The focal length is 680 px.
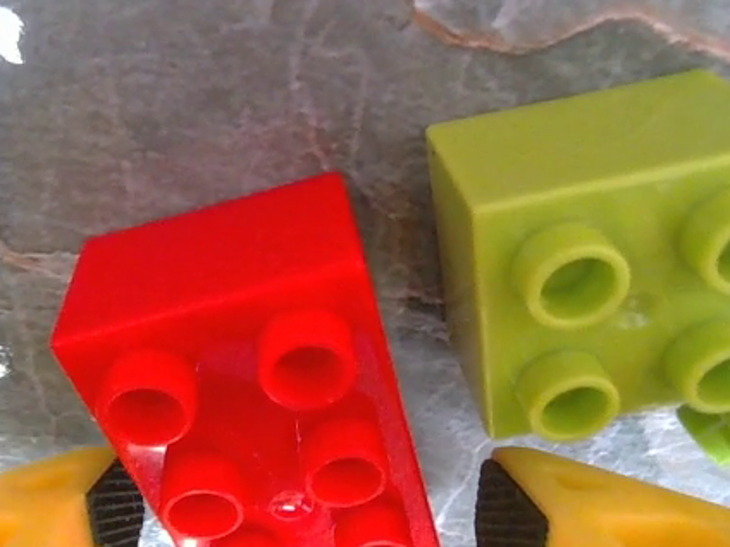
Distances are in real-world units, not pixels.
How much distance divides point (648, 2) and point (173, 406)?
2.54 inches

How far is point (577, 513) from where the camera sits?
2.93 inches

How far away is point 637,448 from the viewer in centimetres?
11.5

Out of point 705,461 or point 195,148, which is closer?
point 195,148

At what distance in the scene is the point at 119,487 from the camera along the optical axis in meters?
0.083

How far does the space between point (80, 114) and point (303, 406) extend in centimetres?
3.9

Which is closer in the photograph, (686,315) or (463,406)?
(686,315)

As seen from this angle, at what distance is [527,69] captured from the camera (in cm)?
7.4

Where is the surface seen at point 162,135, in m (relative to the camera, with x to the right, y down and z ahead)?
(-0.022, -0.015, 0.072)

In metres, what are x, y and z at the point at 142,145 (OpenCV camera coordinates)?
(-0.025, -0.014, 0.072)

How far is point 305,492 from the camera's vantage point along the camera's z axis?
0.080 metres

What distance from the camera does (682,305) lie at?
7.0 cm

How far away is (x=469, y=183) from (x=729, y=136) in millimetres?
24

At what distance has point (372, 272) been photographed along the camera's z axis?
0.087 meters

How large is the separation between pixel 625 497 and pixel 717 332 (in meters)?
0.021

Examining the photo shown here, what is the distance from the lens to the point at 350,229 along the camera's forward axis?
6.7cm

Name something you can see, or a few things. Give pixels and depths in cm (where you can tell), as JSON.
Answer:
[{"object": "red brick", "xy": [257, 399]}, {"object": "lime green square brick", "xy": [618, 253], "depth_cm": 6.2}]
